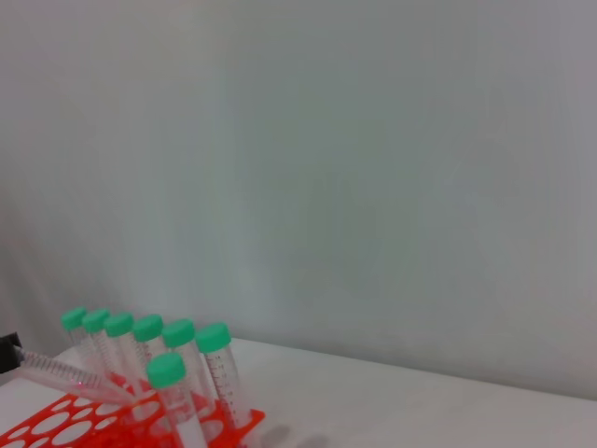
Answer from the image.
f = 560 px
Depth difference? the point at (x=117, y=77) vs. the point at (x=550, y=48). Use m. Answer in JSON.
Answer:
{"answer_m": 0.235}
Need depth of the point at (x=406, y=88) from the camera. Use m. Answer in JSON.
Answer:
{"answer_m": 0.375}
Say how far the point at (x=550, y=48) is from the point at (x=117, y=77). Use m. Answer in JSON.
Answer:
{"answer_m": 0.398}
